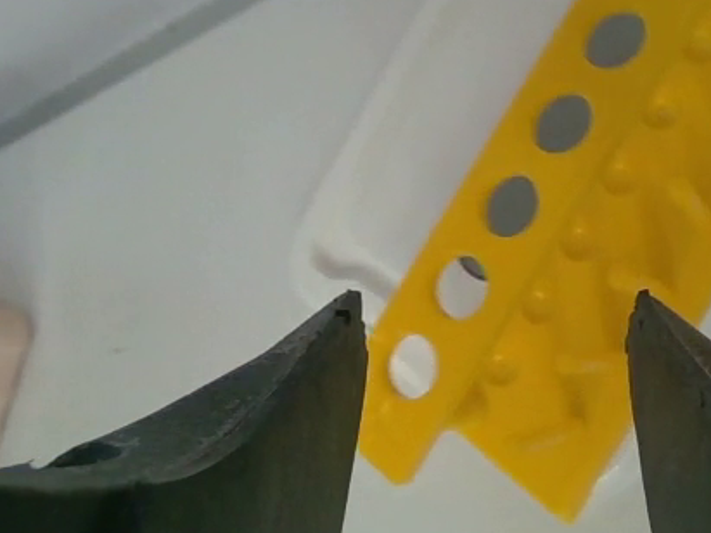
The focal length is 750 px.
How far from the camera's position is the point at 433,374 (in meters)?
0.252

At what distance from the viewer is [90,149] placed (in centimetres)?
52.7

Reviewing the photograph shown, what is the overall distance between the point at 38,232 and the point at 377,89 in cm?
27.6

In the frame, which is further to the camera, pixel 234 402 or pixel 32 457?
pixel 32 457

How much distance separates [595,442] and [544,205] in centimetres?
11.5

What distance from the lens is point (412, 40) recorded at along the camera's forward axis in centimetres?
38.1

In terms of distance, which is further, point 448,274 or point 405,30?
point 405,30

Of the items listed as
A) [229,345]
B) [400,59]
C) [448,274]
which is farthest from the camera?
[229,345]

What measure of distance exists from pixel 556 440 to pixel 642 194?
107 mm

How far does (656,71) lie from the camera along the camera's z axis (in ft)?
0.728

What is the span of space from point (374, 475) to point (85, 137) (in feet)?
1.007

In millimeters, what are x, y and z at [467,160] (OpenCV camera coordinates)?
(54, -51, 352)

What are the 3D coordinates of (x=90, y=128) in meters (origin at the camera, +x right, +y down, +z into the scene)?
(-0.171, -0.092, 0.530)

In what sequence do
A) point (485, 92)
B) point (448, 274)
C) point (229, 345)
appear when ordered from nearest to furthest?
1. point (448, 274)
2. point (485, 92)
3. point (229, 345)

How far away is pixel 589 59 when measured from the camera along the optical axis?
233 millimetres

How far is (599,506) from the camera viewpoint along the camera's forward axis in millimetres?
312

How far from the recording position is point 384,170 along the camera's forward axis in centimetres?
37.9

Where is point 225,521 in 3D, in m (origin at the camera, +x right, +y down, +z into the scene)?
(-0.012, 0.025, 0.077)

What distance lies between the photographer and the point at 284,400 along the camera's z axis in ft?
0.316

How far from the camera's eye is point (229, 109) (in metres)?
0.462

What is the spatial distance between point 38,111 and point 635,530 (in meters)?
0.482

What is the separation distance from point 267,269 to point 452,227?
0.198 metres

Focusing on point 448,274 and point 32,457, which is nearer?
point 448,274
